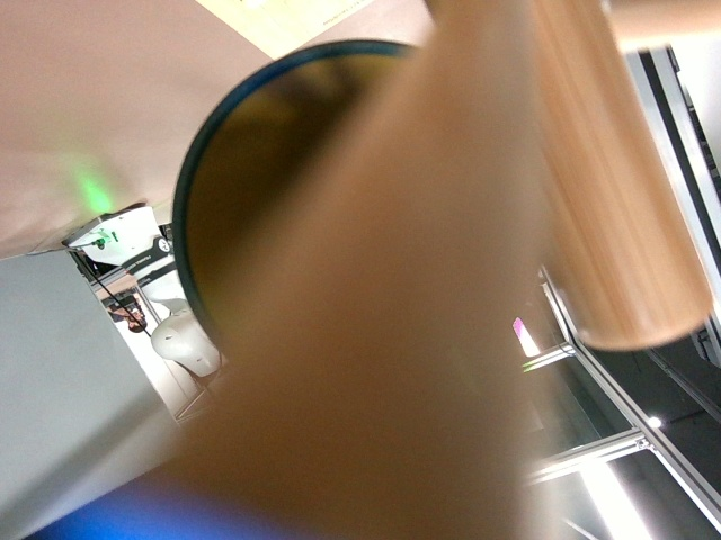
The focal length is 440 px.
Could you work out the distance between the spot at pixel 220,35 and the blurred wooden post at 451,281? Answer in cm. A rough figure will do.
56 cm

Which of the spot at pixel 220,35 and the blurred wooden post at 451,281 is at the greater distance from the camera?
the spot at pixel 220,35

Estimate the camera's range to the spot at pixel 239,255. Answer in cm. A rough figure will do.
13 cm

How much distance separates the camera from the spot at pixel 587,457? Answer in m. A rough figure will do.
1.20 m

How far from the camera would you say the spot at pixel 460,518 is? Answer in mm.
105 mm

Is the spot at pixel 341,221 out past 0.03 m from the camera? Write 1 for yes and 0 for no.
1

